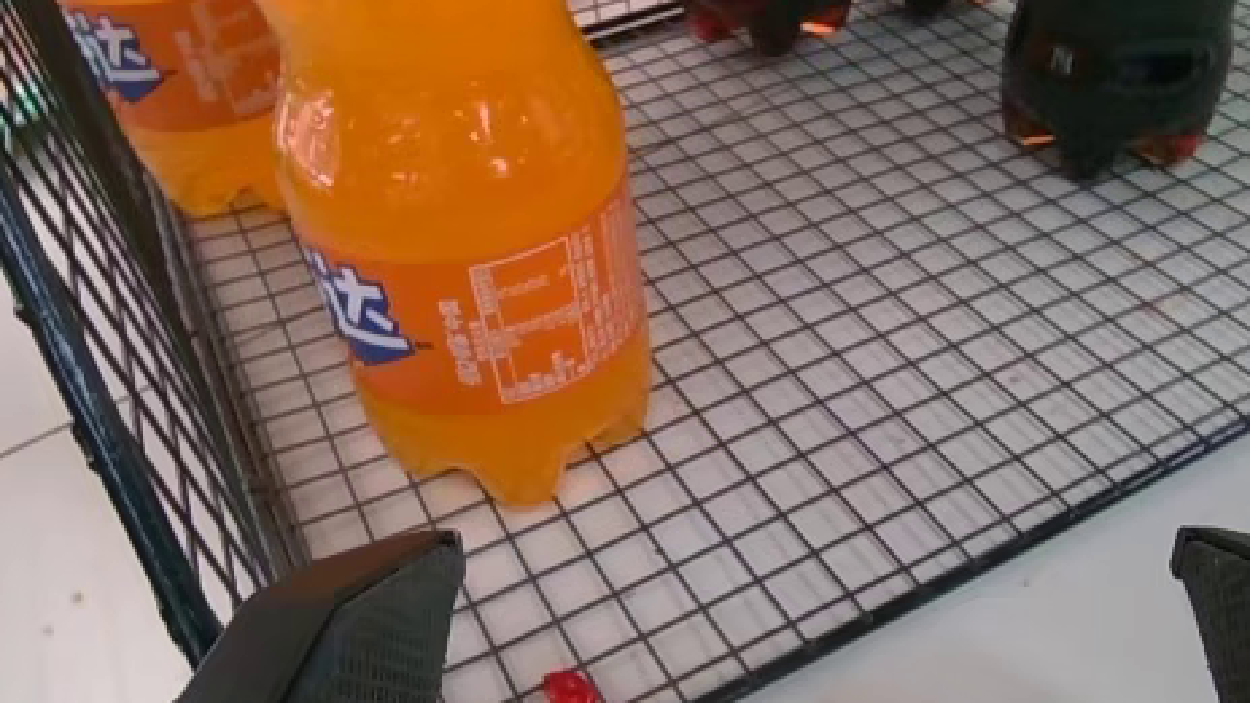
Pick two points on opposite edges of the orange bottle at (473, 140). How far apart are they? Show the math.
Actual size: about 6.2 cm
Edges: (275, 174), (623, 115)
Size in the image = sqrt((623 - 275)^2 + (174 - 115)^2) = 353 px
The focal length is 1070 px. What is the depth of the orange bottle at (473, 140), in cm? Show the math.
Distance from the camera = focal length * actual size / size in the image = 1070 * 6.2 / 353 = 18.8 cm
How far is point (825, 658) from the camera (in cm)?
20.0
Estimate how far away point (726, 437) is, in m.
0.241
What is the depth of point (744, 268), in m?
0.283
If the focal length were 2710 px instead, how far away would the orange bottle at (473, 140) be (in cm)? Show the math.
Distance from the camera = focal length * actual size / size in the image = 2710 * 6.2 / 353 = 47.6 cm
